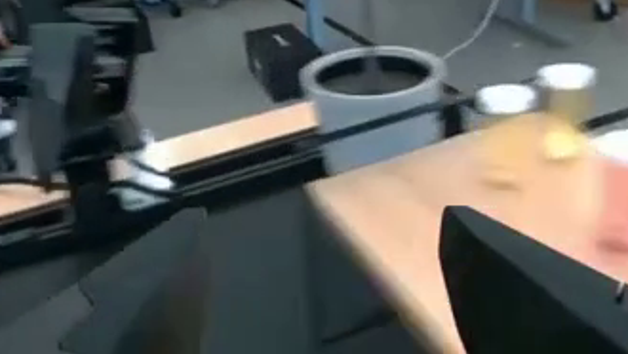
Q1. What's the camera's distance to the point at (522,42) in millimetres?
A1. The point at (522,42) sits about 3191 mm away.

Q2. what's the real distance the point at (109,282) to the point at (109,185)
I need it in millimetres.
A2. Approximately 600 mm.

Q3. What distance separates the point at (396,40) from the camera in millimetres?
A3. Approximately 3401 mm.

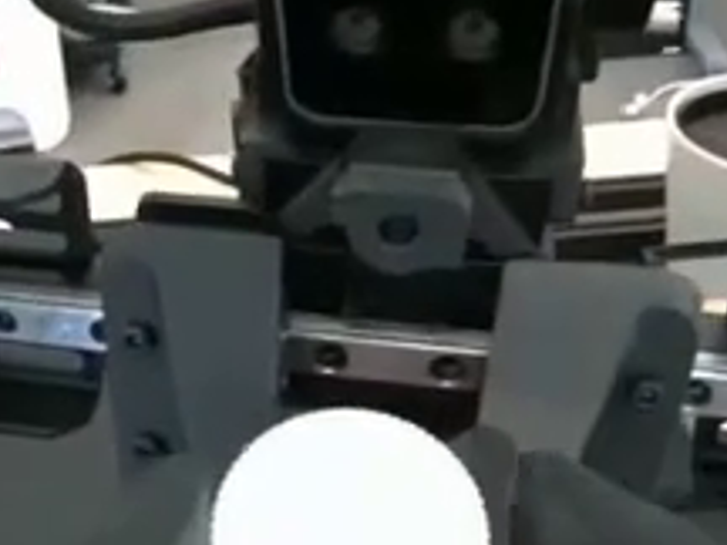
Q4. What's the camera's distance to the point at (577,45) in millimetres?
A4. The point at (577,45) sits about 178 mm away.

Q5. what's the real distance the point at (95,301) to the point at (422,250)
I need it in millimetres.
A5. Approximately 62 mm.

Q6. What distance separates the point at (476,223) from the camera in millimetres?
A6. Approximately 189 mm.

